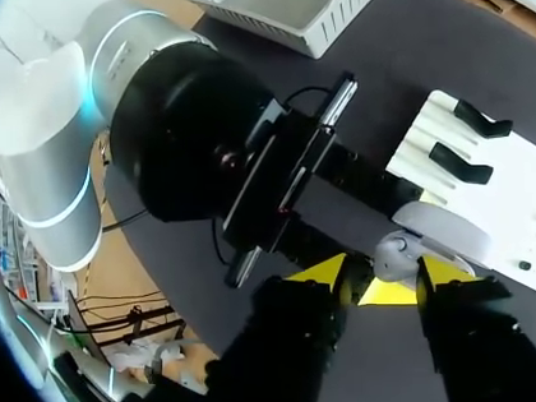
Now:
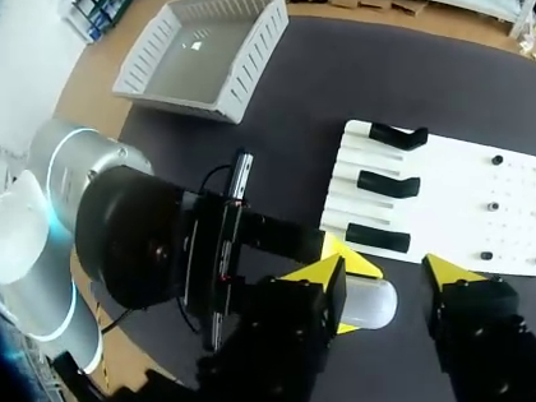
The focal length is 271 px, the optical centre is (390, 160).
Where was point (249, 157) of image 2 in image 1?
[354, 86]
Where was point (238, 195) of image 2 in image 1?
[329, 122]
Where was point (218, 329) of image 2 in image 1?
[251, 265]
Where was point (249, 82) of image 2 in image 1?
[340, 22]
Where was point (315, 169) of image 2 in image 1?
[387, 127]
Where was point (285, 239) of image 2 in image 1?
[373, 185]
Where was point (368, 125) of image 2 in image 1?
[454, 101]
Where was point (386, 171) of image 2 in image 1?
[459, 151]
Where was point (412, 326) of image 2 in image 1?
hidden
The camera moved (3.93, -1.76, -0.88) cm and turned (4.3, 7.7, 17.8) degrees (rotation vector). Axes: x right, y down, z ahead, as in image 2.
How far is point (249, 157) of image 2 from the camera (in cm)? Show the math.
Same point in image 1: (354, 86)
Lens distortion: too large to triangulate
Depth ≈ 15.3 cm
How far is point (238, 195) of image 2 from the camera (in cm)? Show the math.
Same point in image 1: (329, 122)
Lens distortion: too large to triangulate
Depth ≈ 14.5 cm
